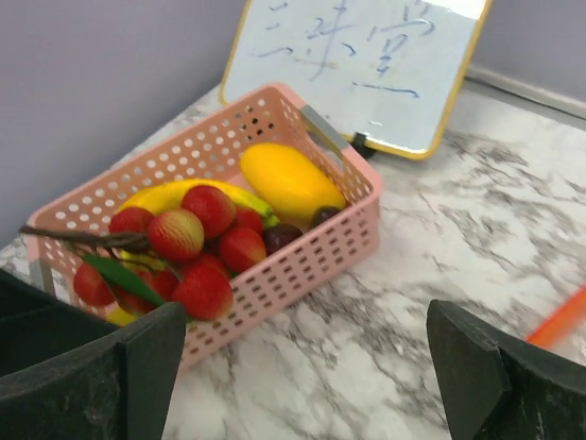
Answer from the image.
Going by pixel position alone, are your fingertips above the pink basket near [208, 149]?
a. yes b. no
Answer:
b. no
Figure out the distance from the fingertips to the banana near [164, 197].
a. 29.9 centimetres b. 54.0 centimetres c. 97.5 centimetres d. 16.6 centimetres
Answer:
a. 29.9 centimetres
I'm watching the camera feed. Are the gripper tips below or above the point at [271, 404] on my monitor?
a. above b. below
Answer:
a. above
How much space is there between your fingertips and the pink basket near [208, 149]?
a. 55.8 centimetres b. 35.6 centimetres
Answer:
b. 35.6 centimetres
